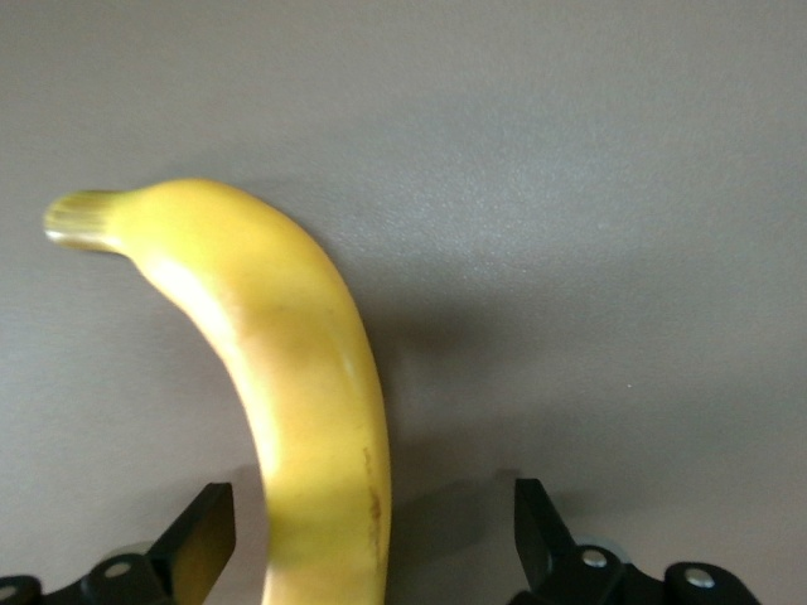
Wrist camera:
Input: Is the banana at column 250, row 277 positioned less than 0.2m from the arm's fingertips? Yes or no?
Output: Yes.
